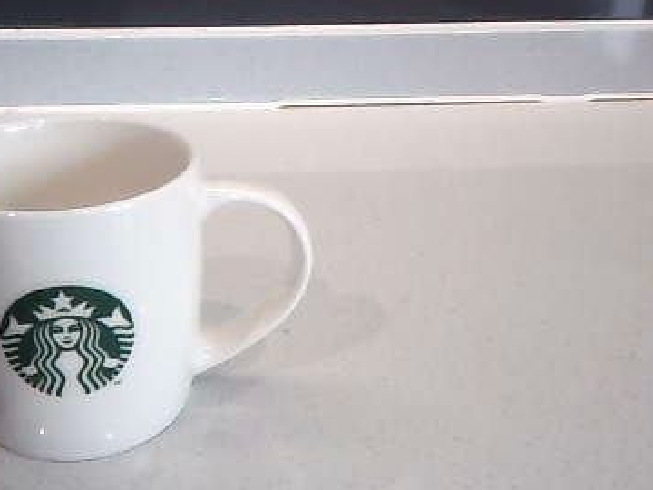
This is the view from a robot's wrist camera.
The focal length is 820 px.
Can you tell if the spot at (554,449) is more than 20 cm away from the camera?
yes
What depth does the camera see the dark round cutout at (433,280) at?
no dark round cutout in view
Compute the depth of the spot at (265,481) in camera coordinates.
26.0 cm
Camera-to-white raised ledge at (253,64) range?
57.6 cm
